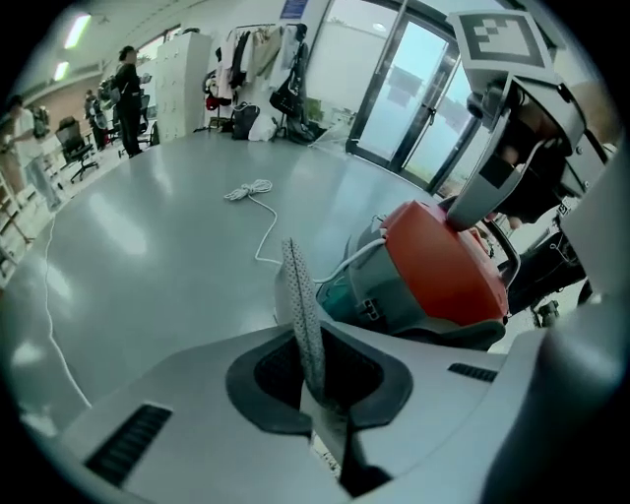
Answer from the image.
<question>Next: depth of pixel (329, 159) minus depth of pixel (230, 310). No need to be exact.</question>
<answer>1.1 metres.</answer>
<question>Next: depth of pixel (421, 162) minus depth of pixel (334, 261). No need to be exact.</question>
<answer>1.2 metres.</answer>
<question>Next: depth of pixel (362, 139) minus depth of pixel (181, 271). No need to be exact.</question>
<answer>1.5 metres.</answer>
<question>What's the distance to pixel (355, 157) from the camera position? No need to be exact.</question>
<answer>2.0 metres.</answer>
